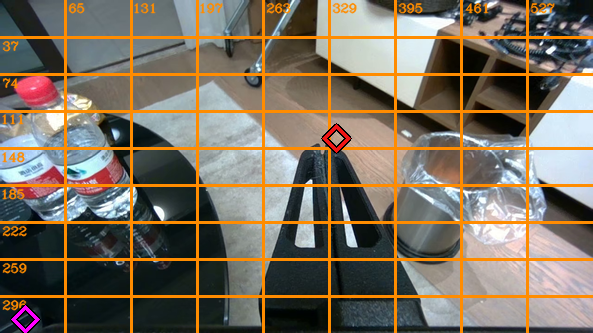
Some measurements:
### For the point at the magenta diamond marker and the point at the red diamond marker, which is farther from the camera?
The point at the red diamond marker

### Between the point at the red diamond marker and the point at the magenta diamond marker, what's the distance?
1084 mm

